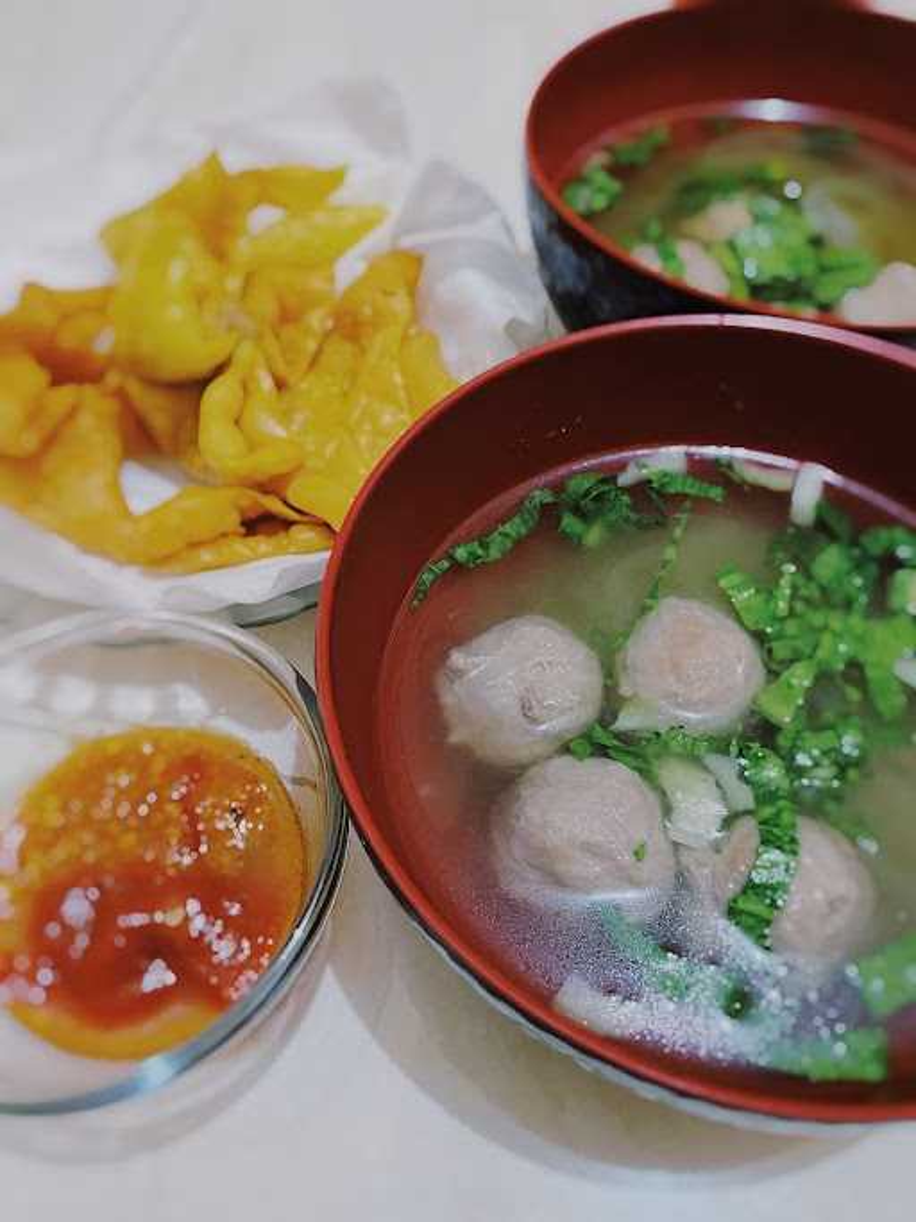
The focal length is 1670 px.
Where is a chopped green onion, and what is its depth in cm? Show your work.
Pixel: (487, 543)
Opposite edges: (414, 593), (555, 496)
Span in pixels = √((555 - 414)² + (593 - 496)²) = 171 px
Physical span ≈ 3.4 cm
Depth = focal length · physical span / span in pixels = 1670 · 3.4 / 171 = 33.2 cm
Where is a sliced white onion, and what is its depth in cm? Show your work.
Pixel: (691, 802)
Opposite edges: (677, 757), (705, 843)
Span in pixels = √((705 - 677)² + (843 - 757)²) = 90 px
Physical span ≈ 1.6 cm
Depth = focal length · physical span / span in pixels = 1670 · 1.6 / 90 = 29.7 cm
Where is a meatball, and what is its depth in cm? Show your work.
Pixel: (584, 834)
Opposite edges: (496, 814), (673, 856)
Span in pixels = √((673 - 496)² + (856 - 814)²) = 182 px
Physical span ≈ 3.1 cm
Depth = focal length · physical span / span in pixels = 1670 · 3.1 / 182 = 28.4 cm
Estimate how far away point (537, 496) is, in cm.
33.9
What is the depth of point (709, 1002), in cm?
27.7
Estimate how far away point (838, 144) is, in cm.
43.2
